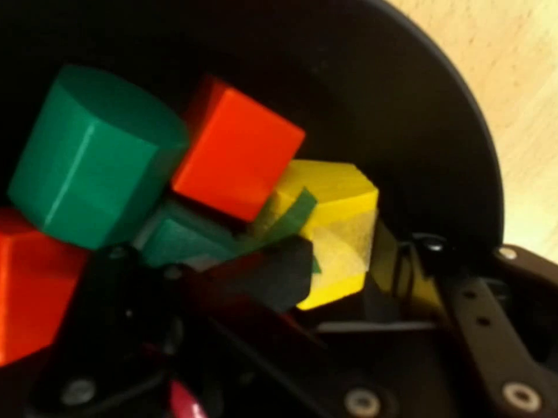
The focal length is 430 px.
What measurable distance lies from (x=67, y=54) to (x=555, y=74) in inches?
6.40

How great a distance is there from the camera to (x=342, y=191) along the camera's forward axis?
5.32 inches

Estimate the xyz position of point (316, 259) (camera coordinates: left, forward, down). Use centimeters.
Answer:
(-1.2, 13.5, 1.6)

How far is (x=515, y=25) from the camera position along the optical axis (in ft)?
0.497

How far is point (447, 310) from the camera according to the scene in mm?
96

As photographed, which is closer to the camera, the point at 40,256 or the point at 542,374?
the point at 542,374

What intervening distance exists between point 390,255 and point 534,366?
0.207ft

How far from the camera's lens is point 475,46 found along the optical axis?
154 mm

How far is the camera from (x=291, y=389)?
75mm

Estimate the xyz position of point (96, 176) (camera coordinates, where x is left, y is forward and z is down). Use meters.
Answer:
(0.045, 0.105, -0.008)

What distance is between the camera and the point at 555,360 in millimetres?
116

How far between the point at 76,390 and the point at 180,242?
49mm

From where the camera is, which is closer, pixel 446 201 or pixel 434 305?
pixel 434 305

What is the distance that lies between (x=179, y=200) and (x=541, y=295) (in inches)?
4.07

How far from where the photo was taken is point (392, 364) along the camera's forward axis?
0.276 feet

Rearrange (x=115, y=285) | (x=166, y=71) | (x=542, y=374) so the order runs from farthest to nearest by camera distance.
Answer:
1. (x=166, y=71)
2. (x=115, y=285)
3. (x=542, y=374)

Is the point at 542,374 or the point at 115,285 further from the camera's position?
the point at 115,285

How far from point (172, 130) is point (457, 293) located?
0.083 metres

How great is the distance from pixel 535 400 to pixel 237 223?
90 mm

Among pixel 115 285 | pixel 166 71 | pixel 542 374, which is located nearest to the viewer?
pixel 542 374

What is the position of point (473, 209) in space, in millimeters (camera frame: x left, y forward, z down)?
(-60, 134, 0)

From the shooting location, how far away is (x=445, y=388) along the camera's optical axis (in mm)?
79

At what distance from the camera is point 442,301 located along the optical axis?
0.332ft
